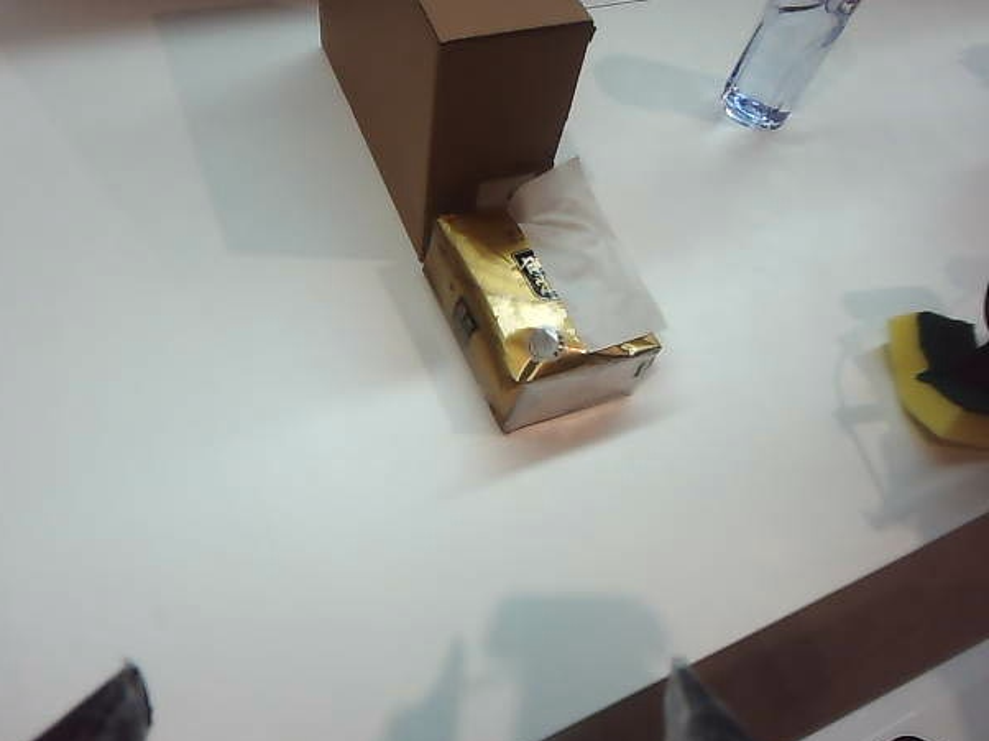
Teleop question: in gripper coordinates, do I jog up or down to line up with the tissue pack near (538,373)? down
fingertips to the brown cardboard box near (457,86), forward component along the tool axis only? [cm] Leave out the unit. 37.1
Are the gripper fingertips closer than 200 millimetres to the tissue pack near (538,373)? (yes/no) no
